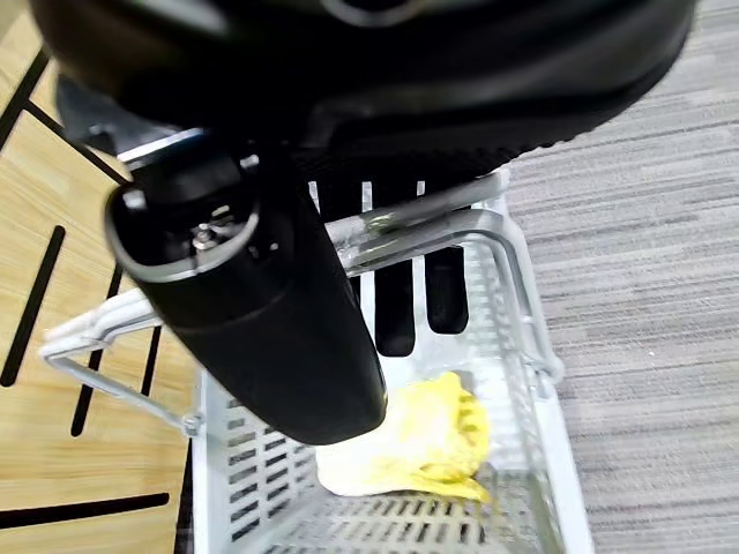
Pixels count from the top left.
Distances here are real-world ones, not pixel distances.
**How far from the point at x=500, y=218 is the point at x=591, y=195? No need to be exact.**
They're about 0.72m apart.

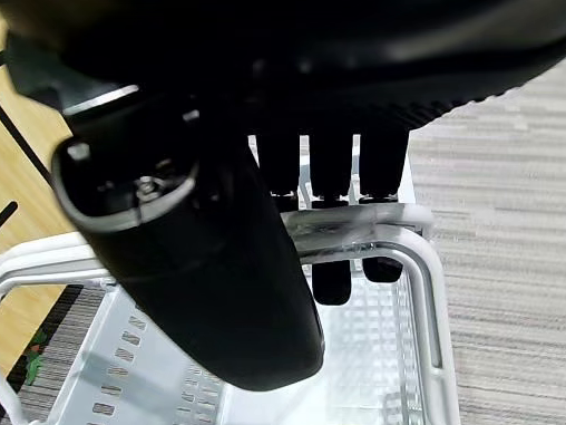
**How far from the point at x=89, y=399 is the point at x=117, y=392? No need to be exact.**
They're about 0.02m apart.

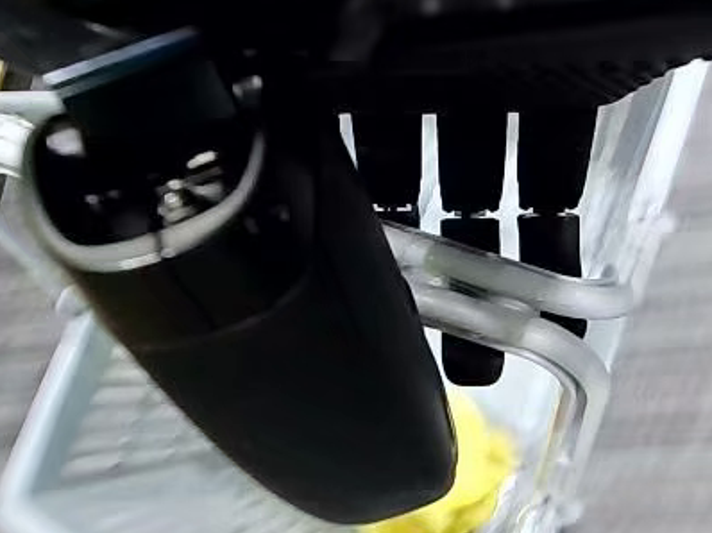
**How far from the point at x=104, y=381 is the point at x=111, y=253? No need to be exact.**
They're about 0.30m apart.

